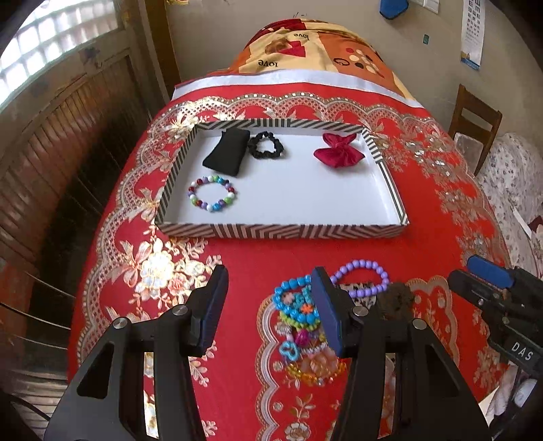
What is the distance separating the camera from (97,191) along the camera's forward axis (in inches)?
15.21

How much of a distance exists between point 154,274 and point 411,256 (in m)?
0.349

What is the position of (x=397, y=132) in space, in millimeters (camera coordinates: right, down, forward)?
(307, -214, 397)

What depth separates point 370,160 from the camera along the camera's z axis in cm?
32.9

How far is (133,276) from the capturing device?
0.234 meters

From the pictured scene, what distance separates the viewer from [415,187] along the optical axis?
1.015 feet

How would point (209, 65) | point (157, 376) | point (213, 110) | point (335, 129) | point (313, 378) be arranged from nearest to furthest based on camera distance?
point (157, 376) < point (313, 378) < point (335, 129) < point (213, 110) < point (209, 65)

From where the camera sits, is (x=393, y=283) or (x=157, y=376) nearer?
(x=157, y=376)

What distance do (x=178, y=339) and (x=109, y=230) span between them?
312 millimetres

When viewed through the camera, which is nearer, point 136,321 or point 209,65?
point 136,321

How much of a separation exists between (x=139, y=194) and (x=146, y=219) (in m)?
0.064

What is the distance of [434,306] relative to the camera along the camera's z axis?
20.1 centimetres

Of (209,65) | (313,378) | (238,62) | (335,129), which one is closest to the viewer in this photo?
(313,378)

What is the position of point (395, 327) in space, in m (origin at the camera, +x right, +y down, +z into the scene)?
(0.052, 0.043, 0.067)

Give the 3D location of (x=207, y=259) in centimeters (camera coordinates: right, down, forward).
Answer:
(-7.6, 4.6, 24.8)

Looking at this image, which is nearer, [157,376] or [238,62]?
[157,376]

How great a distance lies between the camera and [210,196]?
0.297m

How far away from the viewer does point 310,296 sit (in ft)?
0.679

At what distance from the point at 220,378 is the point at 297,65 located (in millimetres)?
634

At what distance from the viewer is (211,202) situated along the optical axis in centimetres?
29.2

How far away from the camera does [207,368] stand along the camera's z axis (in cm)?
18.0

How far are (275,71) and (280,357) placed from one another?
0.570m

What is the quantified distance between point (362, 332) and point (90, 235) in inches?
21.65
